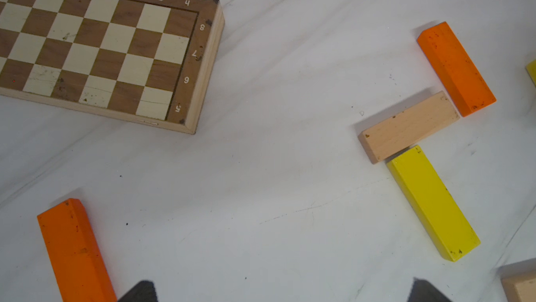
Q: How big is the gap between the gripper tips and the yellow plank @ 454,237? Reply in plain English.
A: Estimated at 18.6 cm.
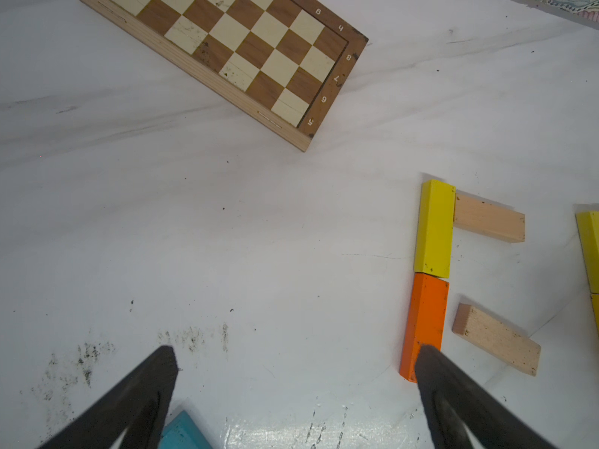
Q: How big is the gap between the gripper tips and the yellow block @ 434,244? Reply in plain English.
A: Estimated at 20.0 cm.
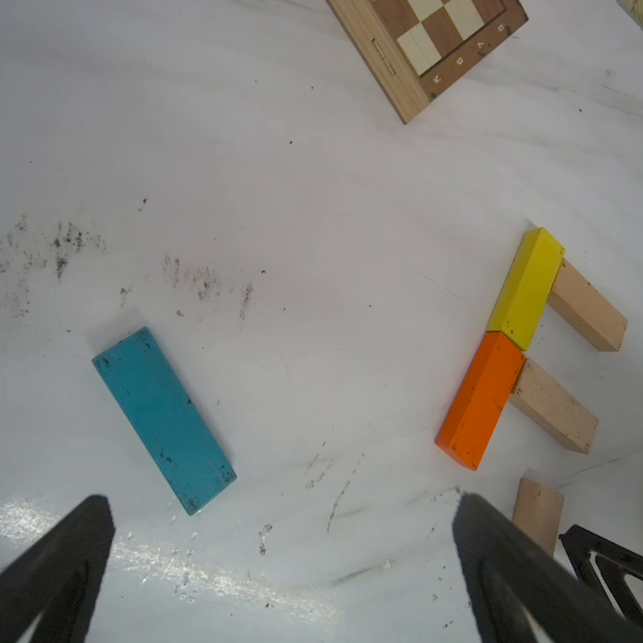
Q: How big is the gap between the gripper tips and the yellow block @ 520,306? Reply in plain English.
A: Estimated at 25.0 cm.
